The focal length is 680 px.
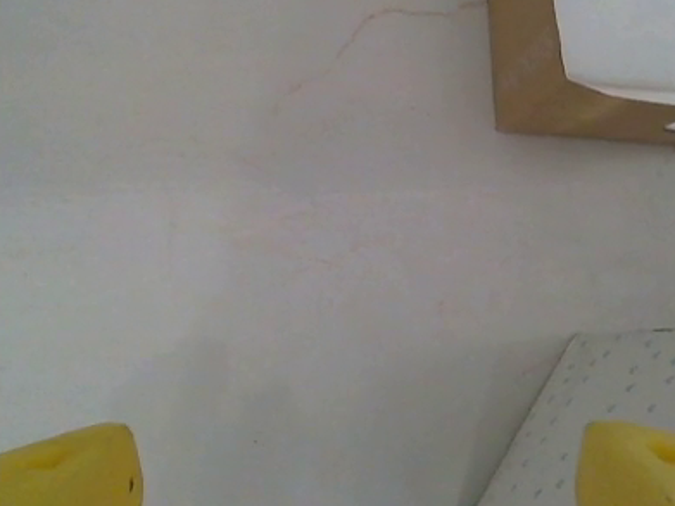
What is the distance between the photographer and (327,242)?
0.900ft

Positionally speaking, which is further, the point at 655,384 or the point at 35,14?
the point at 35,14

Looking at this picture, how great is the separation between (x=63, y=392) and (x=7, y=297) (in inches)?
1.55

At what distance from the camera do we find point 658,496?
0.238 feet

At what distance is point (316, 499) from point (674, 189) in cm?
21.3

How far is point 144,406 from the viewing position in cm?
25.0

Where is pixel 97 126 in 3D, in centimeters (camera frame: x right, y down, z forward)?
(-9.3, -4.9, 26.2)

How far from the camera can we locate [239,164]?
271 millimetres

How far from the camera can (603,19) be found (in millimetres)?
265

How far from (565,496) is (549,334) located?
0.086 metres

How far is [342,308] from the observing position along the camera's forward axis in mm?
271

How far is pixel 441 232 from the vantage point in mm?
286

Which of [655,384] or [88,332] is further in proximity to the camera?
[88,332]

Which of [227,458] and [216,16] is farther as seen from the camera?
[216,16]

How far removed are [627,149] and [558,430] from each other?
5.58 inches

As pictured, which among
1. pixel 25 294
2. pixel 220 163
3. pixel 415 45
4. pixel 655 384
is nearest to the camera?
pixel 655 384

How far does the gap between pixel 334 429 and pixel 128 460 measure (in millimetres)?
176

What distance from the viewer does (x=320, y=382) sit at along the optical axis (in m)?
0.265

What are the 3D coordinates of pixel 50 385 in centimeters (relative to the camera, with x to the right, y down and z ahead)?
(-10.1, 4.7, 24.4)

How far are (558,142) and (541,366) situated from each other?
0.331 ft

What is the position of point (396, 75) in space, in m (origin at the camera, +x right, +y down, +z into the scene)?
(0.026, -0.078, 0.293)

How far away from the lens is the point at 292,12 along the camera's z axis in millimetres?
287

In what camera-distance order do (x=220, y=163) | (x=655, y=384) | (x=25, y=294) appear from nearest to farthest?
(x=655, y=384) < (x=25, y=294) < (x=220, y=163)
